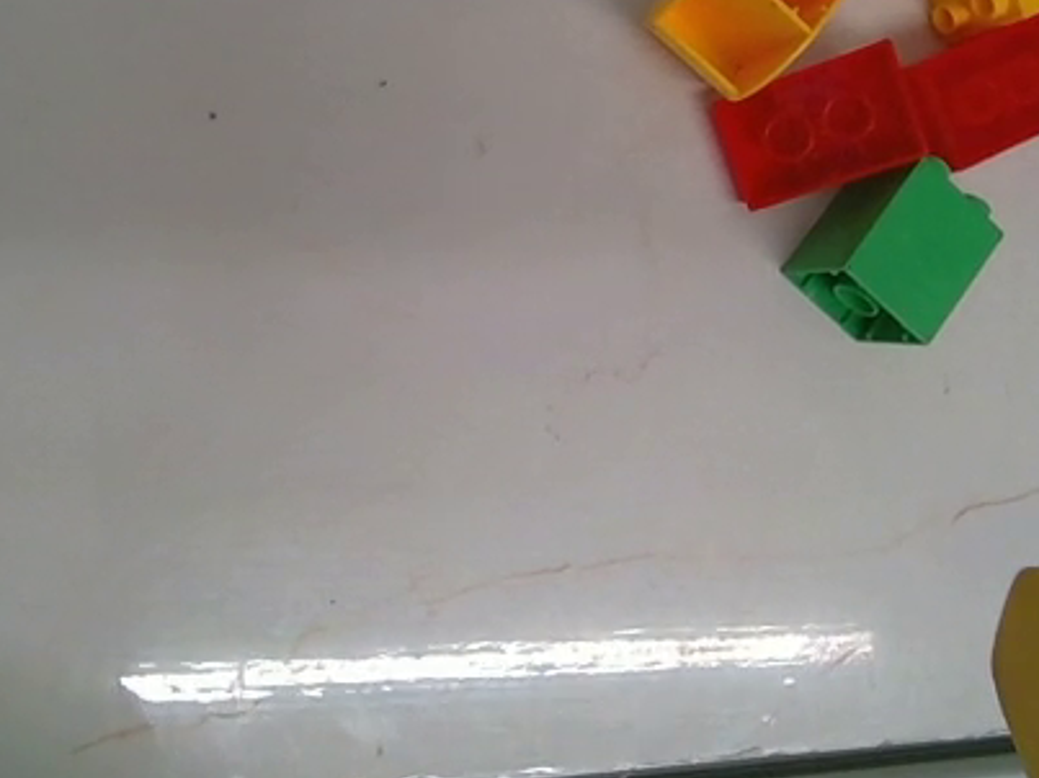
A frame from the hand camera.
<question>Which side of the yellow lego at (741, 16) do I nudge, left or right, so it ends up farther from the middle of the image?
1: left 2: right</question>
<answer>1: left</answer>
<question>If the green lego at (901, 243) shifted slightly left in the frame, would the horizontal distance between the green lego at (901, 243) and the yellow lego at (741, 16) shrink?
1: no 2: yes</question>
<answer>2: yes</answer>
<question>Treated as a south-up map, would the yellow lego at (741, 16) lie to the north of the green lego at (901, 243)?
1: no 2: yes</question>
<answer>1: no</answer>
